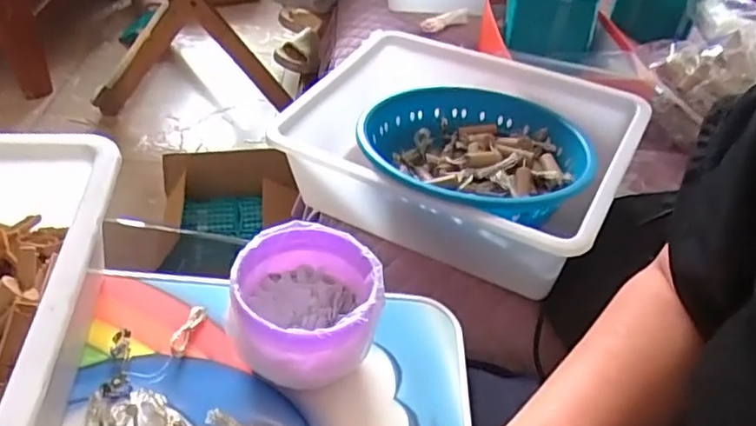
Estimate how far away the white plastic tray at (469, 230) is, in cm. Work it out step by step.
Edges: (282, 111), (596, 238)
True span ≈ 40.9 cm
Apparent span = √((596 − 282)² + (238 − 111)²) = 339 px
Focal length ≈ 590 px
Depth = focal length × true span ÷ apparent span = 590 × 40.9 ÷ 339 = 71.2 cm
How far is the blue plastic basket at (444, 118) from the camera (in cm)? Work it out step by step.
Edges: (363, 113), (589, 184)
True span ≈ 27.6 cm
Apparent span = √((589 − 363)² + (184 − 113)²) = 237 px
Depth = focal length × true span ÷ apparent span = 590 × 27.6 ÷ 237 = 68.7 cm
